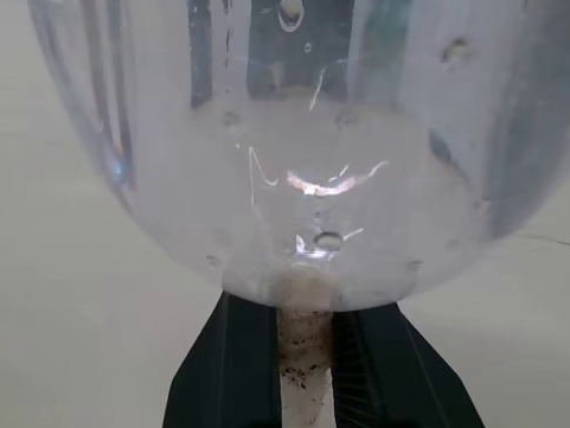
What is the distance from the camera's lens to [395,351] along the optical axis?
0.220 feet

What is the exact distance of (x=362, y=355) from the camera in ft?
0.216

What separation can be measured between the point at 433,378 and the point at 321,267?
2.3cm

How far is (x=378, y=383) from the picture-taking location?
6.3 centimetres

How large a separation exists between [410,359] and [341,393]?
0.046 ft

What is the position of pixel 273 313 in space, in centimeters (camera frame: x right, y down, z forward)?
(-0.2, 1.5, 7.1)

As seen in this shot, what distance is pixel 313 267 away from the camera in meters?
0.075

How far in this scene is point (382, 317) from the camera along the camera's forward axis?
7.2cm

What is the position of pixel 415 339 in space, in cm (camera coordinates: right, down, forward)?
(1.9, 1.9, 7.0)

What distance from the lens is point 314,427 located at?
0.300 feet

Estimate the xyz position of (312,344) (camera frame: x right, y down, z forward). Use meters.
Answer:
(0.005, 0.022, 0.077)

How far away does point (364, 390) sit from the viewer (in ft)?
0.212

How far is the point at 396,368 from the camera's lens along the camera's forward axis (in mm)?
65

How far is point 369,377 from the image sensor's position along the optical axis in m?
0.064
